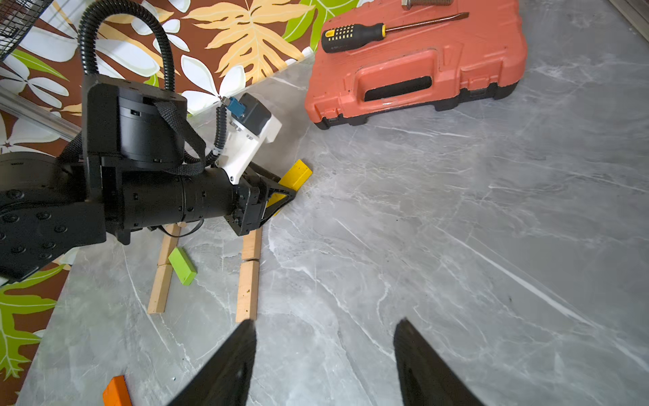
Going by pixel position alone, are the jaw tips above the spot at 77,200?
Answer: No.
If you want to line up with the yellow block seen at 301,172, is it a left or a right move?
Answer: Left.
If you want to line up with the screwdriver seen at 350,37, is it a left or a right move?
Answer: Right.
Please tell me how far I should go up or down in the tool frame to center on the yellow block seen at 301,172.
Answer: 33 millimetres down.
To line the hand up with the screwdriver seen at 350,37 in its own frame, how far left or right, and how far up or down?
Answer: 36 millimetres right, 138 millimetres up.
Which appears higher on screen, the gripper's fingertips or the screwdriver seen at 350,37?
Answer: The screwdriver seen at 350,37.
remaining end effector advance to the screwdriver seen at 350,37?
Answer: 322 millimetres.
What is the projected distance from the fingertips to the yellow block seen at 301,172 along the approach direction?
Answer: 274 millimetres.
